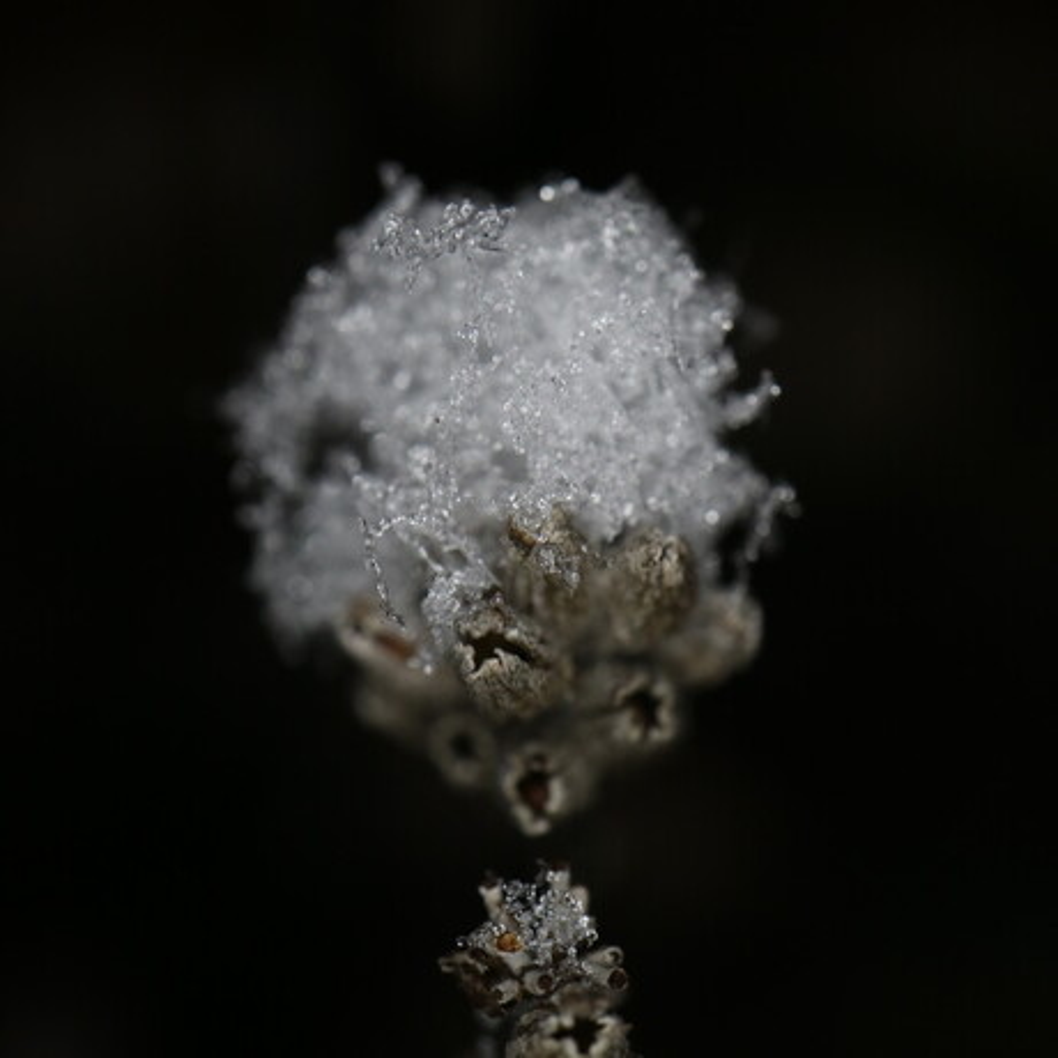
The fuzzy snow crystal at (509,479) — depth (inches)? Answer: 4.0 in
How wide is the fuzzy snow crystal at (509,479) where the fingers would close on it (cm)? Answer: 2.2 cm
